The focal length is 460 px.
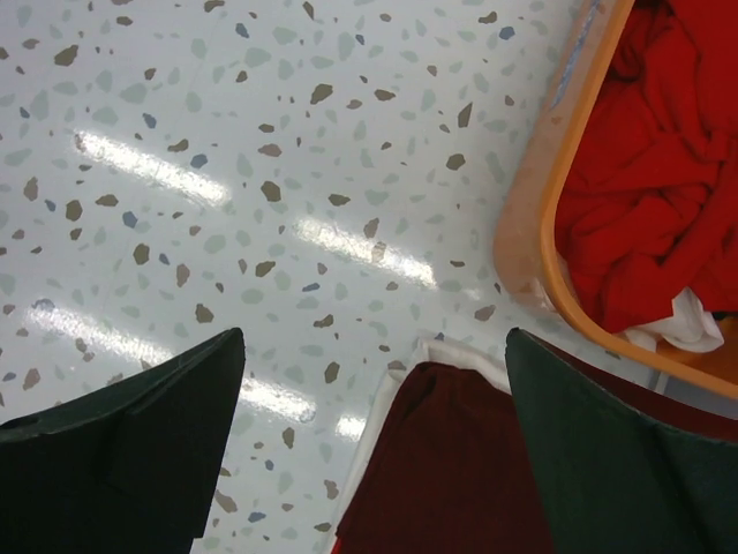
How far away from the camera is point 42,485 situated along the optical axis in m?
0.060

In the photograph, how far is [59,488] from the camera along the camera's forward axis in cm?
6.3

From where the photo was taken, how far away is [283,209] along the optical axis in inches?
16.44

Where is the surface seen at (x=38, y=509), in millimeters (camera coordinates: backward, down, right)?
(-61, 31, -46)

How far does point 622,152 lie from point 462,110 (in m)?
0.153

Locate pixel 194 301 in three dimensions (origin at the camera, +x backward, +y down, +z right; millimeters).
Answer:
(-412, 16, -167)

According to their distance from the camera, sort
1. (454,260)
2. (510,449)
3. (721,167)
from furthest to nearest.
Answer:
(454,260), (510,449), (721,167)

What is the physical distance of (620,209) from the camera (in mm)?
340

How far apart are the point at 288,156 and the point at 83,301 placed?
0.227 meters

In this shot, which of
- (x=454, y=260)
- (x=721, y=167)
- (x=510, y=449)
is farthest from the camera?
(x=454, y=260)

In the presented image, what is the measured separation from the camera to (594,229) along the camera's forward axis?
34.5 centimetres

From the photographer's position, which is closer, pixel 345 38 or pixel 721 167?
pixel 721 167

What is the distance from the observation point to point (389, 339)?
0.425 metres

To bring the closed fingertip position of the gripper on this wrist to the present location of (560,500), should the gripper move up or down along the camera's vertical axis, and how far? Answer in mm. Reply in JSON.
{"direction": "down", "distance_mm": 33}

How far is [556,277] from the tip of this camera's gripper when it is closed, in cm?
15.7

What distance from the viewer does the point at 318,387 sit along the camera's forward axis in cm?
42.0

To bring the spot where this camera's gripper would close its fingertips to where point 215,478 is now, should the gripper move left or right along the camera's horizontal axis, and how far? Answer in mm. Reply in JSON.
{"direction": "left", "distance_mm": 43}

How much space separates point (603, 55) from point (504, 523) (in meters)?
0.376

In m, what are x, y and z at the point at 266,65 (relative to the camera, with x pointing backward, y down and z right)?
(-0.416, -0.202, -0.103)

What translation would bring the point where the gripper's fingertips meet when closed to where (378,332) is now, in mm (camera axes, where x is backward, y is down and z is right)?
(-275, 27, 2)

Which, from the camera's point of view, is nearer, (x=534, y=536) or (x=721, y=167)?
(x=721, y=167)

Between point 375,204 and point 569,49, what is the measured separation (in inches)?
8.58

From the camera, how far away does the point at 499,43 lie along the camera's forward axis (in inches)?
17.02

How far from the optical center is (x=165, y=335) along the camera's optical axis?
41.0 centimetres

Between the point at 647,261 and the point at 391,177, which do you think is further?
the point at 391,177

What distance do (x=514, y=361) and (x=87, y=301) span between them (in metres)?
0.403

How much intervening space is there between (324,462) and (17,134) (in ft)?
1.327
